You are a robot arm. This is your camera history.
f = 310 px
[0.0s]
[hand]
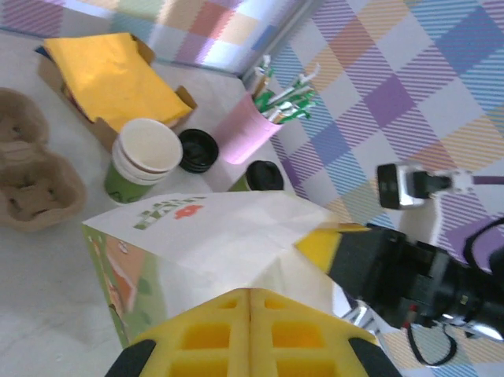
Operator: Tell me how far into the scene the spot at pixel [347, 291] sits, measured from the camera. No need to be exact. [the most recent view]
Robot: 10 inches
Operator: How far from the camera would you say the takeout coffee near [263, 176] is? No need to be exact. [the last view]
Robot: 23 inches
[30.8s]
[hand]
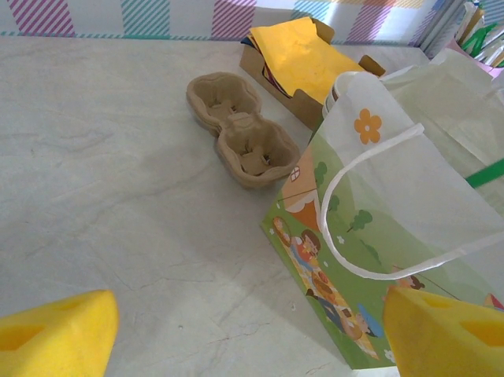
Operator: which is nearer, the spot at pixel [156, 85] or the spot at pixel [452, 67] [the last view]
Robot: the spot at pixel [452, 67]
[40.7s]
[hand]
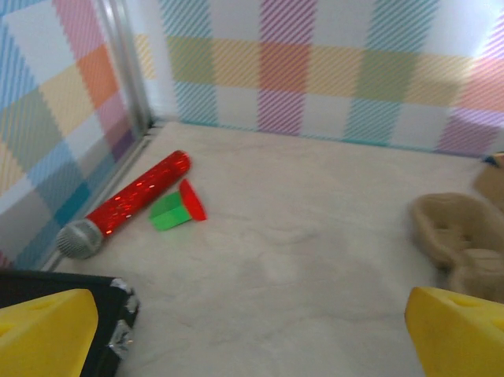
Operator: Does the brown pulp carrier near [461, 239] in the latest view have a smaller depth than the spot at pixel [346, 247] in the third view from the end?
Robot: no
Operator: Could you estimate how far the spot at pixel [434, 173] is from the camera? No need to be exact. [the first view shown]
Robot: 10 inches
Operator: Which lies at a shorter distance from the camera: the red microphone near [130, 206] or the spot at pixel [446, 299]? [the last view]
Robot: the spot at pixel [446, 299]
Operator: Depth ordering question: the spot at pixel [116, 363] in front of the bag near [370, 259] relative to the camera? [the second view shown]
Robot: no
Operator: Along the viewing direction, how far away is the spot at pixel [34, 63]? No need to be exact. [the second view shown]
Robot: 20 inches
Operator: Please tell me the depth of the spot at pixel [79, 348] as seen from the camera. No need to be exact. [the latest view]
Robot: 3 inches
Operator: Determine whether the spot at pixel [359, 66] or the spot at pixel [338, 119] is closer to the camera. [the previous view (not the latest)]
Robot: the spot at pixel [338, 119]
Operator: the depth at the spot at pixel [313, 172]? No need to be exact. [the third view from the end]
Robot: 34 inches
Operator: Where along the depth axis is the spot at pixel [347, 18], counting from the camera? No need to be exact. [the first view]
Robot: 29 inches
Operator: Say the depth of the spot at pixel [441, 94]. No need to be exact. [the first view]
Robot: 25 inches
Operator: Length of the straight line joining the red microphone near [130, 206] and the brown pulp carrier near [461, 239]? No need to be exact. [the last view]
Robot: 18 inches
